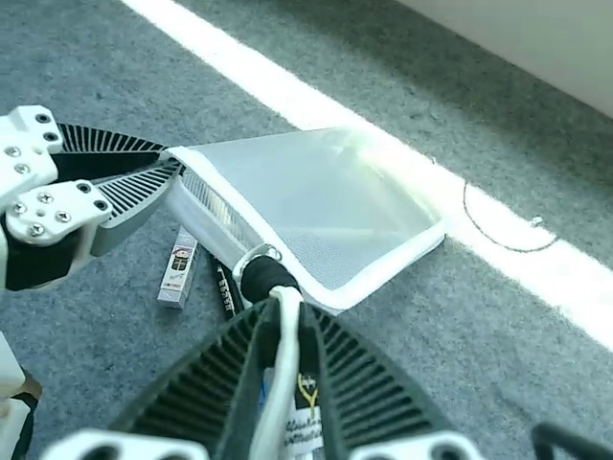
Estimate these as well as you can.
[INFO] the white marker near (285, 350) camera range: 0.121 m
[INFO] greater camera distance (the surface at (13, 349), the surface at (329, 430)): The surface at (13, 349)
[INFO] more distant of the surface at (39, 410) / the surface at (358, 85): The surface at (358, 85)
[INFO] depth of the surface at (527, 81): 0.464 m
[INFO] camera-to-surface at (186, 79) distance: 0.413 m
